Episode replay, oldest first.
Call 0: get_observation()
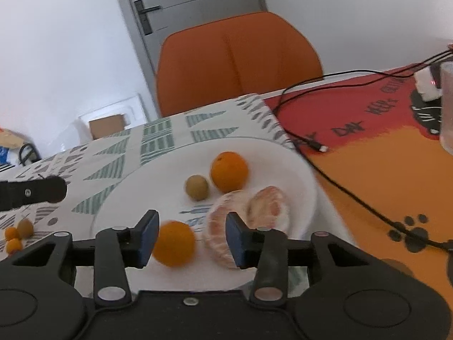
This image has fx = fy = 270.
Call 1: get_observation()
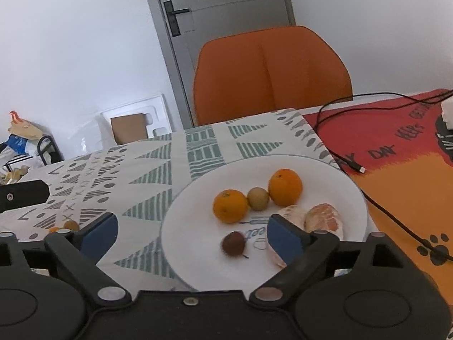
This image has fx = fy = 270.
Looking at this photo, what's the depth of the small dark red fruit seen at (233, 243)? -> Its depth is about 24.5 centimeters.
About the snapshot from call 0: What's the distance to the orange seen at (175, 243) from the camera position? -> It's about 20.0 centimeters away.
